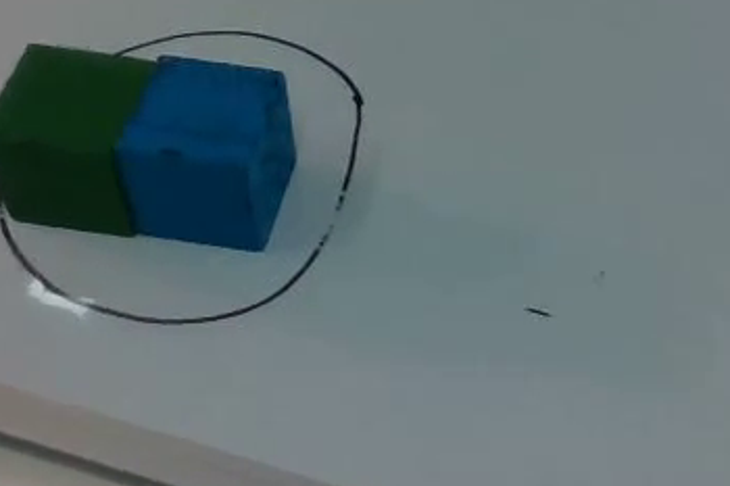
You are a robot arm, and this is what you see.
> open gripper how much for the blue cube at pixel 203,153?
68 millimeters
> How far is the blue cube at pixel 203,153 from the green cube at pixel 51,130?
57 millimeters
